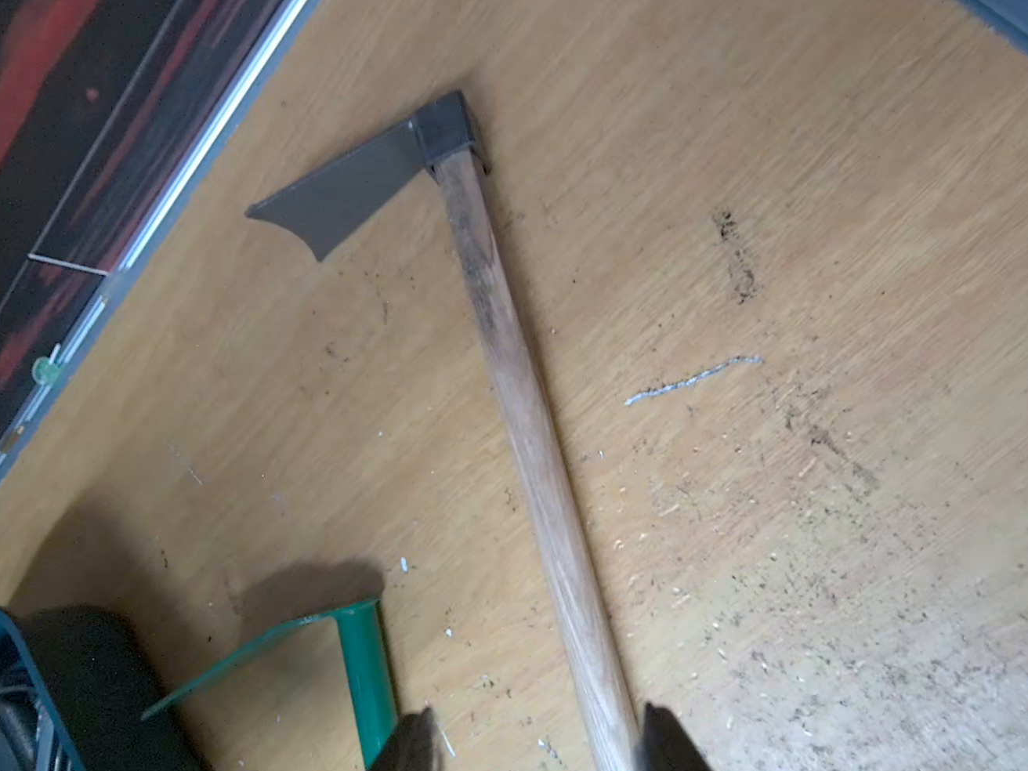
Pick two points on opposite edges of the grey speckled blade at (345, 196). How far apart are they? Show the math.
True size ≈ 4.1 cm
Endpoints: (327, 164), (361, 224)
Apparent size = √((361 - 327)² + (224 - 164)²) = 69 px
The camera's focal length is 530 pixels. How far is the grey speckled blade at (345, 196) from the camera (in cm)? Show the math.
Distance from the camera = focal length · true size / apparent size = 530 · 4.1 / 69 = 31.5 cm
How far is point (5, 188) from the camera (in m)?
0.360
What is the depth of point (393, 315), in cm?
31.8
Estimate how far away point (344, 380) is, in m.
0.331
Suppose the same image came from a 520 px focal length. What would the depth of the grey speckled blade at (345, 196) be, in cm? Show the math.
Distance from the camera = focal length · true size / apparent size = 520 · 4.1 / 69 = 30.9 cm
